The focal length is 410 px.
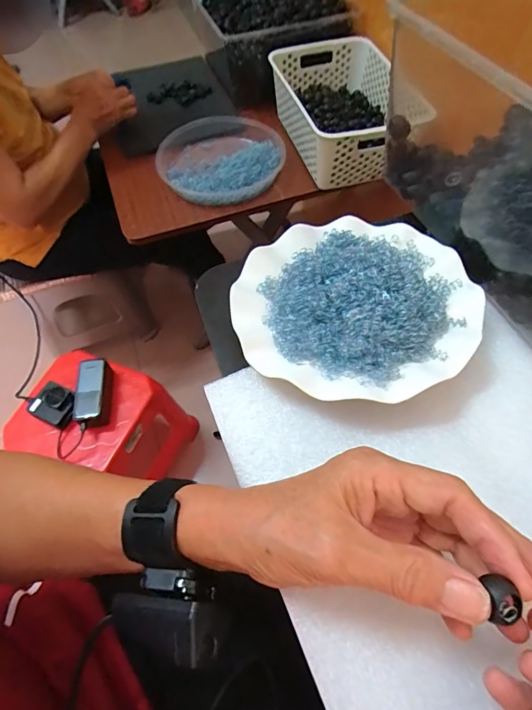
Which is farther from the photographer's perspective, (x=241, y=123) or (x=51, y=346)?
(x=51, y=346)

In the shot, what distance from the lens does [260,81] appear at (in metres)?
0.893

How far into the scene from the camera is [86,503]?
25.7 centimetres

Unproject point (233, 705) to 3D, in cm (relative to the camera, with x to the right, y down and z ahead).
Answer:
(-2.6, 28.6, 33.7)

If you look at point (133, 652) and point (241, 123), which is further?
point (241, 123)

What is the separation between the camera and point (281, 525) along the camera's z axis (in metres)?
0.193

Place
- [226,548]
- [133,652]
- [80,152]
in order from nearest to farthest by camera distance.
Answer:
[226,548] → [133,652] → [80,152]

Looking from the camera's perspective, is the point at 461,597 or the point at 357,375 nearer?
the point at 461,597

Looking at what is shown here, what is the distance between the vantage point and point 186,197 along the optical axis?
719 mm

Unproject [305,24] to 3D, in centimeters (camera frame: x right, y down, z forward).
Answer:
(7.9, -66.5, 82.9)

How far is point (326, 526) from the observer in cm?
18.5

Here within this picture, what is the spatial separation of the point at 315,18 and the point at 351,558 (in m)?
1.001

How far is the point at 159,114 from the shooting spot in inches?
34.79

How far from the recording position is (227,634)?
34.3 centimetres

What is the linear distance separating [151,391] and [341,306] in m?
0.638

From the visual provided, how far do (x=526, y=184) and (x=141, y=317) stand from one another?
0.983m

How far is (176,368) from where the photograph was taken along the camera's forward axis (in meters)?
1.194

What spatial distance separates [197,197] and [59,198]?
0.258 metres

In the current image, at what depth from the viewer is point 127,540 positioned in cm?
23.4

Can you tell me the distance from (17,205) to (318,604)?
2.650 feet

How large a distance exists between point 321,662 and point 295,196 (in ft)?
2.330

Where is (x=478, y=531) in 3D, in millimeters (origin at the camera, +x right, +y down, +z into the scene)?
(91, 75, 176)

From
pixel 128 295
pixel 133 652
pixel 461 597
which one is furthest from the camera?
pixel 128 295
